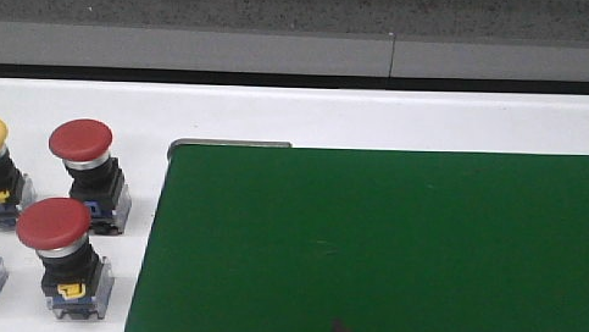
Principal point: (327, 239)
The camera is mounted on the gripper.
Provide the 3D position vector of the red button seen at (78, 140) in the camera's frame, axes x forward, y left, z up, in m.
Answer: (0.377, 0.156, 0.061)
